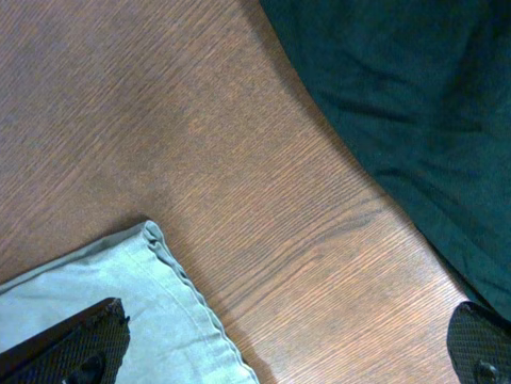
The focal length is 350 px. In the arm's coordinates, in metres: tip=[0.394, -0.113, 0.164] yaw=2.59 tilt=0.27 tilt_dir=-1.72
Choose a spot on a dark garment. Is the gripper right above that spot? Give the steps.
Dark garment: at (472, 91)
Going straight down, the gripper lands at: (313, 195)
Gap right in the image ≈ 0.108 m
Gap up in the image ≈ 0.076 m
Image right, in the arm's axes = (cos(yaw), sin(yaw)) = (cos(2.59), sin(2.59)) = (-0.852, 0.524)
Image up, in the arm's axes = (-sin(yaw), cos(yaw)) = (-0.524, -0.852)
Move = gap right × image right + gap up × image up = 0.108 × (-0.852, 0.524) + 0.076 × (-0.524, -0.852) = (-0.132, -0.008) m
New position = tip + move = (0.394, -0.113) + (-0.132, -0.008) = (0.262, -0.121) m
Length of the move = √((-0.132)² + (-0.008)²) = 0.132 m
Lined up (within 0.02 m)? 0.132 ≥ 0.02, so no
